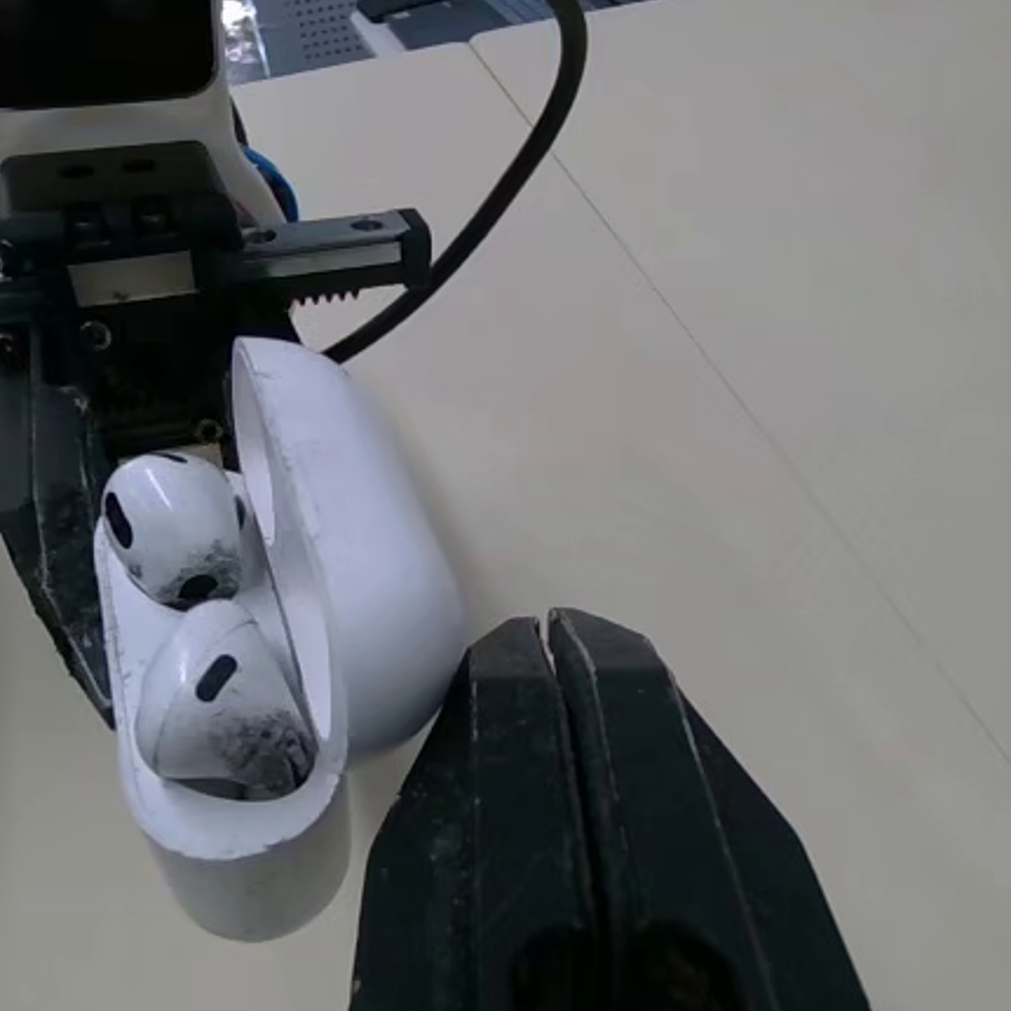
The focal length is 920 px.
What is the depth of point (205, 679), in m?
0.077
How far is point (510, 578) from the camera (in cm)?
31.7
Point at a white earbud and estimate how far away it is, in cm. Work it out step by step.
Pixel: (221, 725)
Endpoints: (172, 636), (254, 799)
Size in the image = √((254 − 172)² + (799 − 636)²) = 182 px
Real size ≈ 1.6 cm
Distance = focal length × real size / size in the image = 920 × 1.6 / 182 = 8.1 cm
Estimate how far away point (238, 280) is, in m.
0.159
